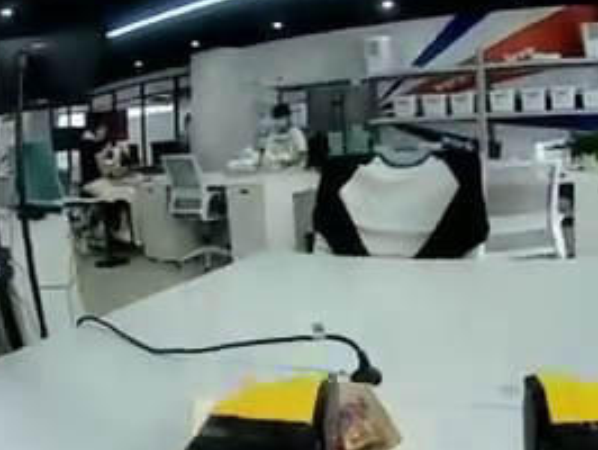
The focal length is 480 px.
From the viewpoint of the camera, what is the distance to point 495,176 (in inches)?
84.32

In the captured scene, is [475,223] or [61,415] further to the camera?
[475,223]

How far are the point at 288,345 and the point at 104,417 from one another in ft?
0.96

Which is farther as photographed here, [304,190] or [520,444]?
[304,190]

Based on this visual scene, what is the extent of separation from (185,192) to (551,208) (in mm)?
2872

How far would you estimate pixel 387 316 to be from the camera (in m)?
0.76

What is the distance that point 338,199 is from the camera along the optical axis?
128.6cm

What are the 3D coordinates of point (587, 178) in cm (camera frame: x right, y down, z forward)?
(162.4, -23.6, 232.0)

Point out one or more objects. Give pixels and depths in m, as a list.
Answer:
- tray [358, 433]: 0.414 m

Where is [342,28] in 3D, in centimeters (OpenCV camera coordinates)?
(46.1, -238.5, 542.3)

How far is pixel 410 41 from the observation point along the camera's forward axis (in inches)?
196.96

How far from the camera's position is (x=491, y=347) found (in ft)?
1.93

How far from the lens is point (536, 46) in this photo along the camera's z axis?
14.035 feet

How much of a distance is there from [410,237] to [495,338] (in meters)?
0.58

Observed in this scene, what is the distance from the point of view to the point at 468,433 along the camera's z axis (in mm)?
413

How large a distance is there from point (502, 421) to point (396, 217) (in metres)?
0.82

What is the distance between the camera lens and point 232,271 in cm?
114.0

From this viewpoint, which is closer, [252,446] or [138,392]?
[252,446]
